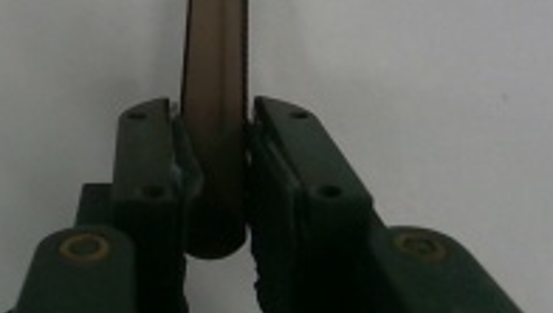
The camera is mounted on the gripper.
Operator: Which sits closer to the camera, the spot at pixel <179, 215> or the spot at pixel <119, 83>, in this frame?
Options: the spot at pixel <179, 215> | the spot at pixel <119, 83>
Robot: the spot at pixel <179, 215>
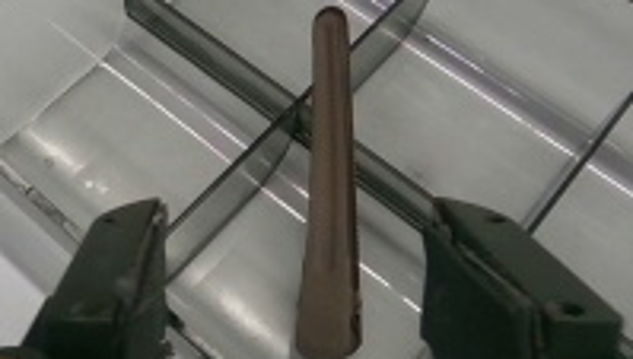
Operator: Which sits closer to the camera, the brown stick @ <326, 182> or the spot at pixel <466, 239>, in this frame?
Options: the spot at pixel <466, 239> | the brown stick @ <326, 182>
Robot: the spot at pixel <466, 239>
